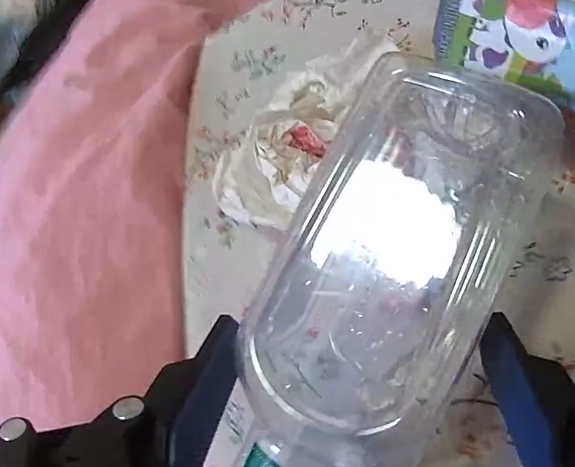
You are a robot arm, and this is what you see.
<question>What's the depth of the spot at pixel (240,211) in this frame (centimeters)?</question>
<answer>20.4</answer>
<question>which is nearer, the spot at pixel (276,33) or the spot at pixel (295,248)</question>
<answer>spot at pixel (295,248)</answer>
<question>What's the range from the camera to the spot at pixel (417,171) (centimeters)?</question>
<answer>9.9</answer>
<question>Depth-wise, which is further back, the spot at pixel (131,389) or the spot at pixel (458,241)?</question>
<answer>spot at pixel (131,389)</answer>
<question>Depth reading at the spot at pixel (11,196) (centimeters)?</question>
<answer>31.1</answer>
<question>How far is it from the spot at pixel (295,248) over to the spot at pixel (11,196) (centimeters)?</question>
<answer>31.7</answer>
<question>Let me check the distance from the spot at pixel (276,33) to the spot at pixel (417,171). [centimeters]</question>
<answer>24.4</answer>
